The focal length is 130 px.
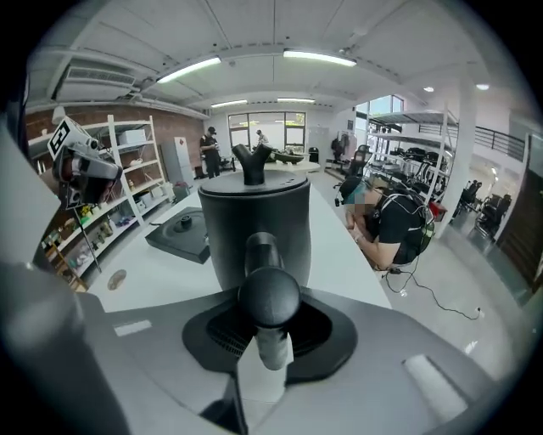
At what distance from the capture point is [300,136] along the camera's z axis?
4813mm

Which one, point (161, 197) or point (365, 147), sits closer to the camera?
point (365, 147)

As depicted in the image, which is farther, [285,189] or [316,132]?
[316,132]

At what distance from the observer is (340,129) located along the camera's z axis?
445.0 centimetres

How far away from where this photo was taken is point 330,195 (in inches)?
102.11

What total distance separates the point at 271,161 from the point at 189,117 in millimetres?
4687

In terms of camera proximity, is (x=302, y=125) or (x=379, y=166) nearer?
(x=379, y=166)

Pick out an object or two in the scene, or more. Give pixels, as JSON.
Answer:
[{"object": "kettle", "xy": [255, 222]}]

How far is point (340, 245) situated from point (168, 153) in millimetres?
4279

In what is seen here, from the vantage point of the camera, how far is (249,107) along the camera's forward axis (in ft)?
13.498

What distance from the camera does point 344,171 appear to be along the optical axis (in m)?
2.547

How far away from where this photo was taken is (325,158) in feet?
16.847

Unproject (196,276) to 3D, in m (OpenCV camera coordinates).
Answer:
(-0.130, 0.095, 0.191)

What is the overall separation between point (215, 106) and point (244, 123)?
4.362 feet

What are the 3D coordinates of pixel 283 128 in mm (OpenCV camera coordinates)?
(477, -3843, 4645)

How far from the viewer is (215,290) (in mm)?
172

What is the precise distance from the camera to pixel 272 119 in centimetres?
441.8

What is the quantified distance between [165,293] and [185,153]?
4265 mm
